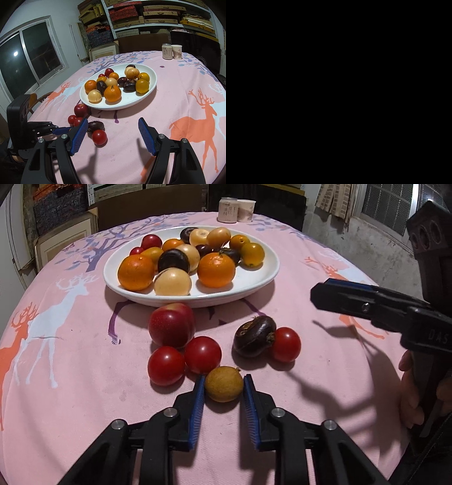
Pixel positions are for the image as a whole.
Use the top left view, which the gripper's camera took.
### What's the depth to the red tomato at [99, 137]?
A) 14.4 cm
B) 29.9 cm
A)

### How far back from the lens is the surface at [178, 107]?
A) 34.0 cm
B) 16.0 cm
B)

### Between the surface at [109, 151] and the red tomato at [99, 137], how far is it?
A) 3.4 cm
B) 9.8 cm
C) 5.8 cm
A)

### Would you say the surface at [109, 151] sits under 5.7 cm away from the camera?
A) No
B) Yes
A)

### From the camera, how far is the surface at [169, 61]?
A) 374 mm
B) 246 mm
A)

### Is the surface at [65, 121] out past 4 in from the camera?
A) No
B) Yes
B)

